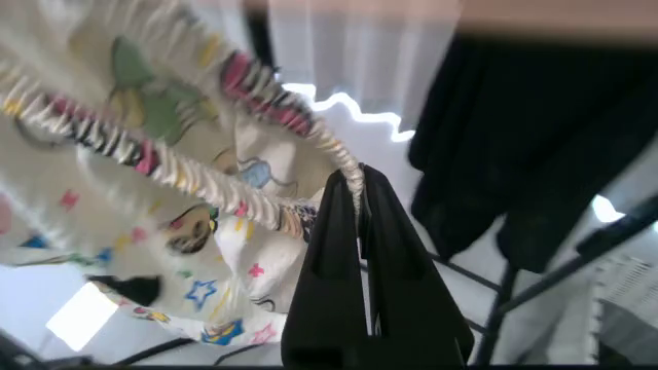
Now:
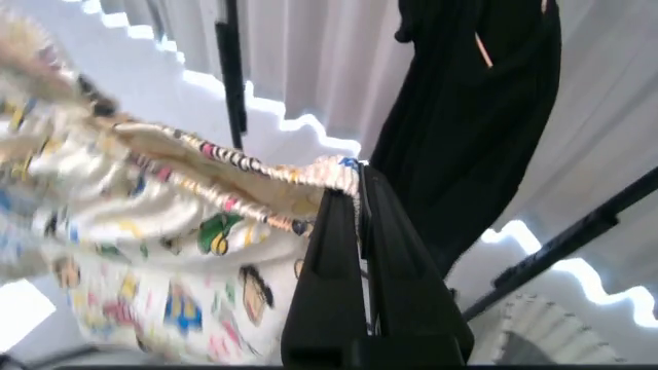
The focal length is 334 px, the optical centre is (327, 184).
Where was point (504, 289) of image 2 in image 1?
[589, 255]
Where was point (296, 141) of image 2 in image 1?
[331, 121]
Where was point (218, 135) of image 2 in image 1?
hidden
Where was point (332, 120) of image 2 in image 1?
[365, 94]
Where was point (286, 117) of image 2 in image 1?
[316, 99]
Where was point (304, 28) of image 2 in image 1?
[326, 0]
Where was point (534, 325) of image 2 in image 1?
[627, 290]
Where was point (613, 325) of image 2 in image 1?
out of view
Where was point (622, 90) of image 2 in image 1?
out of view
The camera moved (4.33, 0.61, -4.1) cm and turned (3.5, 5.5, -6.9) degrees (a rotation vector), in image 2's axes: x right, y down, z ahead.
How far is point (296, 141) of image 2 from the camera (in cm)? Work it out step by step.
Match in image 1: (331, 121)
Lens distortion: small
With the camera's turn undone = (331, 121) rotated by (-3.5, -5.5, 6.9) degrees = (305, 141)
Disparity in x = 305 - 296 = 9 px, too small to triangulate
Depth by eye ≈ 145.9 cm
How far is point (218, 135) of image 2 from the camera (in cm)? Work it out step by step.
Match in image 1: hidden, so can't triangulate
Depth by eye ≈ 142.4 cm
